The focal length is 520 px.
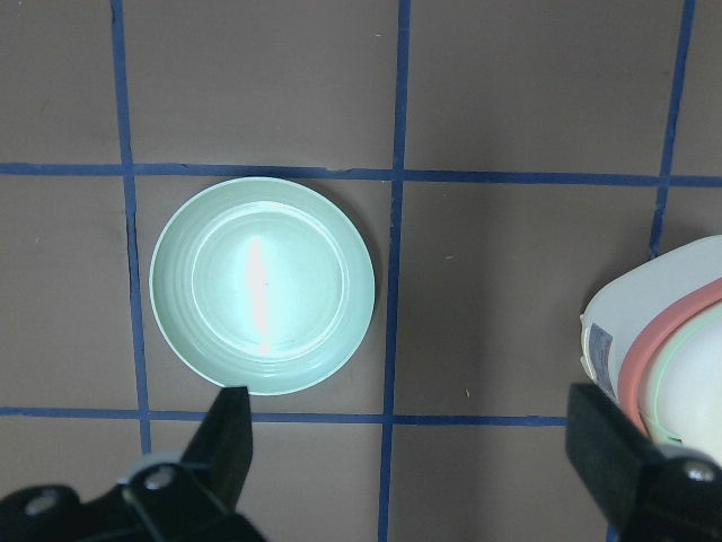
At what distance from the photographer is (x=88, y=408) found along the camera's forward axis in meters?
0.503

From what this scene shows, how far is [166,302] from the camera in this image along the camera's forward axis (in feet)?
1.572

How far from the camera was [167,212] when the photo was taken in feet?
1.565

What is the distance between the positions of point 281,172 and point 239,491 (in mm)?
375

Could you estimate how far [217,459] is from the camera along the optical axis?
113 mm

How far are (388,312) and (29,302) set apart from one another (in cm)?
33.7

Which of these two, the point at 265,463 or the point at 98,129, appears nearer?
the point at 98,129

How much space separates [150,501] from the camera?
96 mm

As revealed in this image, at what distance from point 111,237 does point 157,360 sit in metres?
0.123

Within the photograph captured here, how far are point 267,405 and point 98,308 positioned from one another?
0.601ft

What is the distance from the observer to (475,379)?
1.644ft

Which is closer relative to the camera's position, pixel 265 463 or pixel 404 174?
pixel 404 174

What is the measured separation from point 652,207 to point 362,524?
41.2 cm

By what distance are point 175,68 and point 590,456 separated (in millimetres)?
456

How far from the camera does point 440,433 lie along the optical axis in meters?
0.509

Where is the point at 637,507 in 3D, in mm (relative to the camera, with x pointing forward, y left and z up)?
(107, -56, -49)

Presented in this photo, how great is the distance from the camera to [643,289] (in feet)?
1.383

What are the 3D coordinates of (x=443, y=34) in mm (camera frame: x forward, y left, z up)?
(457, -68, 206)

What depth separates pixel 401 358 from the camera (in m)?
0.498

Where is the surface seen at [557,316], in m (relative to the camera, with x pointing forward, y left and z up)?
(0.493, -0.181, -0.044)
